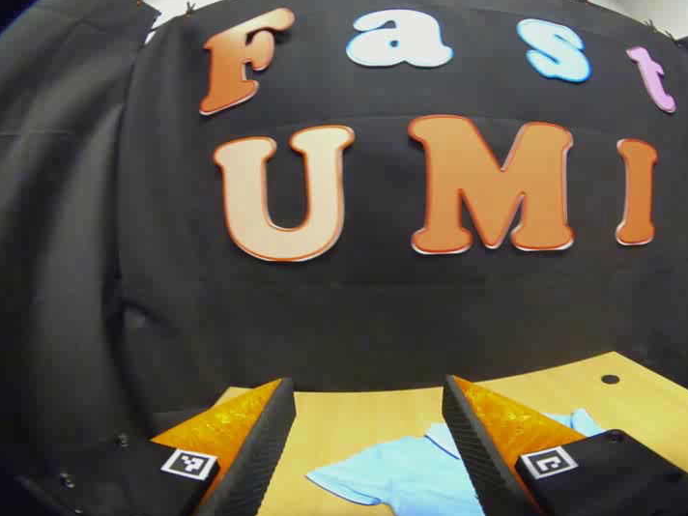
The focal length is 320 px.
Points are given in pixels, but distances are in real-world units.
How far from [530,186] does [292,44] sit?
0.696 m

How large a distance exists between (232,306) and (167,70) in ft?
2.698

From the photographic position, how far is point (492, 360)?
616 millimetres

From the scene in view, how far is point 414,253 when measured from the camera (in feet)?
1.999

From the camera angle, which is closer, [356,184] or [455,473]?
[455,473]

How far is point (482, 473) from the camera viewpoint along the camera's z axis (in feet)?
0.240

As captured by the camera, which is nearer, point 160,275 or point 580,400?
point 580,400

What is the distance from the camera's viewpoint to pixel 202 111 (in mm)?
685

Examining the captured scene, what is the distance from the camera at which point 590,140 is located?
451 millimetres

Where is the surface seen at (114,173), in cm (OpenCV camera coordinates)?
(-58.3, -23.7, 59.1)

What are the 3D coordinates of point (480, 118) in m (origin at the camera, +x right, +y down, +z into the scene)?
(0.274, -0.326, 0.527)

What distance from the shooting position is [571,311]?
53.5 centimetres

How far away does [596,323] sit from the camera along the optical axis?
1.712ft

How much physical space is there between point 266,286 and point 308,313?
0.121 m

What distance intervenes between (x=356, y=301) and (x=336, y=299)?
0.043 m

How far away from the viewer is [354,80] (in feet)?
1.931

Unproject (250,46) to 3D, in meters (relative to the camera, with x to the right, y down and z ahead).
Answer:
(-0.276, -0.663, 0.641)

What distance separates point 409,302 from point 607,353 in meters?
0.559

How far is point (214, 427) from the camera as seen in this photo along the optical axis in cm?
9.5

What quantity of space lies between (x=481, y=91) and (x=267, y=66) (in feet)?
1.718
